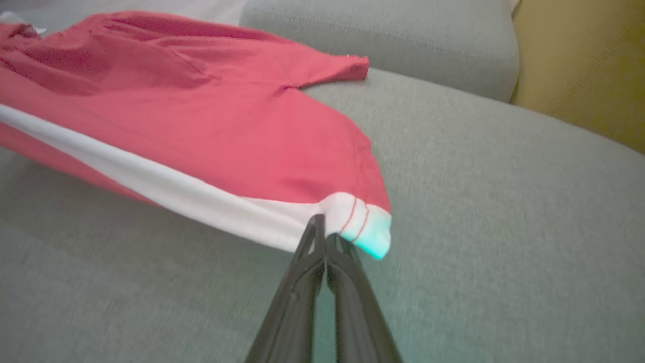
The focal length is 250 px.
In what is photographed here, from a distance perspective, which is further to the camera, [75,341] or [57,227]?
[57,227]

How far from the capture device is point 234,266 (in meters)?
0.161

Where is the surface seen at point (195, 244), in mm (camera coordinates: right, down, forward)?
(-86, 29, 167)

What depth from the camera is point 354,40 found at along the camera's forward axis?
0.441 metres

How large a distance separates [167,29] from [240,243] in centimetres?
25.5

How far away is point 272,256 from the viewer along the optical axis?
16.6 cm

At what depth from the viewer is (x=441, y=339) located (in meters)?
0.148

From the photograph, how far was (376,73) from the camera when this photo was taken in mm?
298

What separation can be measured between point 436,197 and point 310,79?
0.177m

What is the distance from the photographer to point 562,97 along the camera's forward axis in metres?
0.371

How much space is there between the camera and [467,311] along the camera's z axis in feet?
0.516

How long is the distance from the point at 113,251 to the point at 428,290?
210 millimetres

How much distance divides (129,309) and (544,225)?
0.307 metres

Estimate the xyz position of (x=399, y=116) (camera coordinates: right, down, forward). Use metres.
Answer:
(0.081, -0.090, 0.259)

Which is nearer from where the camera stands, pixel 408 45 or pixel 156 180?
pixel 156 180

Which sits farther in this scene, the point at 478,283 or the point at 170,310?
the point at 478,283

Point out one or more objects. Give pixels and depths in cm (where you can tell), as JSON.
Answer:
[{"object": "leg", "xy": [348, 222]}, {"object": "garment", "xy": [176, 75], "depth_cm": 23.1}]

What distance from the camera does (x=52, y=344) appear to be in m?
0.135
